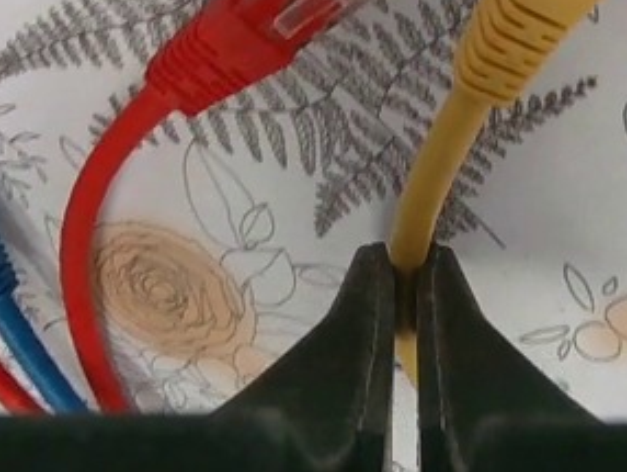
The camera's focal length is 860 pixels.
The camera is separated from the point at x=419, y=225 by 12.6 centimetres.
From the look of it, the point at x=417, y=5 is 12.5 centimetres from the camera.
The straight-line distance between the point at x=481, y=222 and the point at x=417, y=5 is 4.1 centimetres.
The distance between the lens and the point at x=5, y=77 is 16.5 centimetres.
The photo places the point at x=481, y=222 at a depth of 14.7 centimetres.
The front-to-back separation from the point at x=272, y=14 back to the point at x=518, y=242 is 2.4 centimetres.
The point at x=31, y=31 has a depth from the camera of 15.5 centimetres.
